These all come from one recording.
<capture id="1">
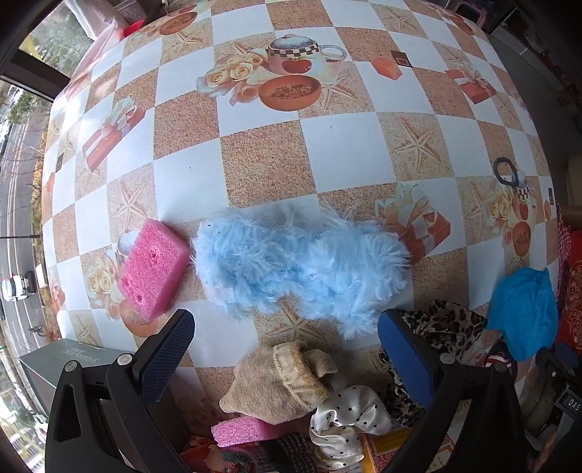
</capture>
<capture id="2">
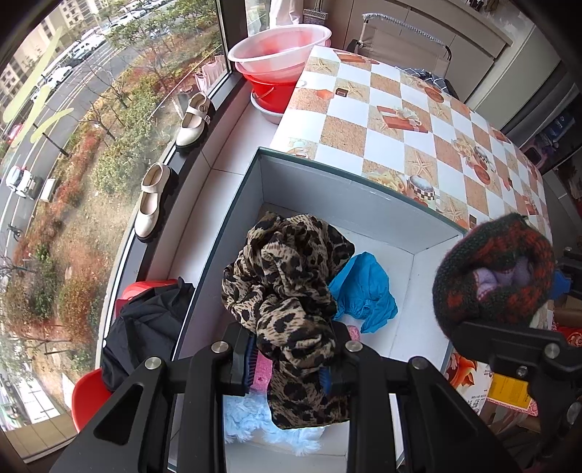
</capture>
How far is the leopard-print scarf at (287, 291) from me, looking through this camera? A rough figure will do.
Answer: 8 centimetres
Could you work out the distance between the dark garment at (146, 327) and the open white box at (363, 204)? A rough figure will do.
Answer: 44 centimetres
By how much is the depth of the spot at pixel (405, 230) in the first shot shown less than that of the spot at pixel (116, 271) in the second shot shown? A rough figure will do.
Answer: 43 centimetres
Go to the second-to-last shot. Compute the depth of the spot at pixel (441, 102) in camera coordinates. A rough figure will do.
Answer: 15 centimetres
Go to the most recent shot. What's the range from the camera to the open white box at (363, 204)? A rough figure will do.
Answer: 19 centimetres
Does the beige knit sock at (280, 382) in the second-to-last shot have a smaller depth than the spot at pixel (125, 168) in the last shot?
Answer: yes
